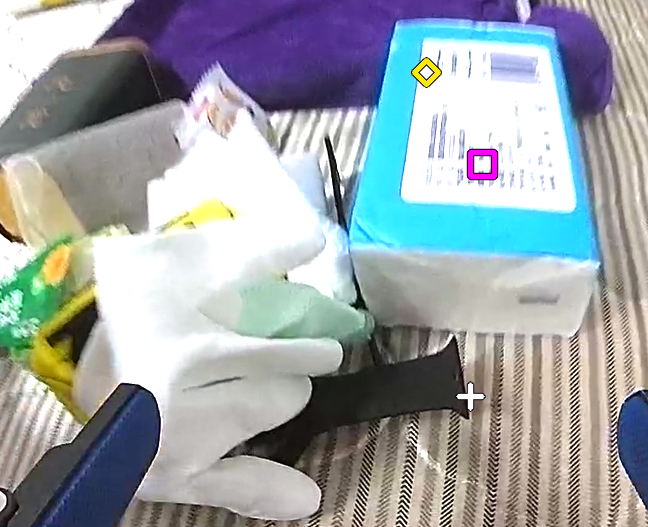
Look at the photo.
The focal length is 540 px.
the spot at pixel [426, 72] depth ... 24 cm
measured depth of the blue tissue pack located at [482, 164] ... 20 cm
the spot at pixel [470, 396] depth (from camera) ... 20 cm
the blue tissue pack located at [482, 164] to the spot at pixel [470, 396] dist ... 9 cm
